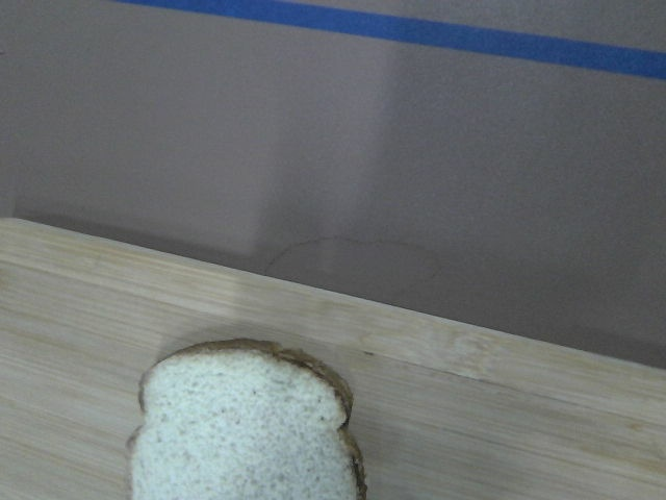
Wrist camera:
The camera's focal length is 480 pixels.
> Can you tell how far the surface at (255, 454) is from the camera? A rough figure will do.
The depth is 20 cm.
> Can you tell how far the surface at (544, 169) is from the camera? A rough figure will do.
The depth is 20 cm.
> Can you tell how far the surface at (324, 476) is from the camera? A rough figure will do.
The depth is 19 cm.
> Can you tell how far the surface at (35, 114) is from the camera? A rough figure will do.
The depth is 24 cm.
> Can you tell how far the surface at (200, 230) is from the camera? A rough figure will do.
The depth is 23 cm.
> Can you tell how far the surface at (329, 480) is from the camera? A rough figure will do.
The depth is 19 cm.
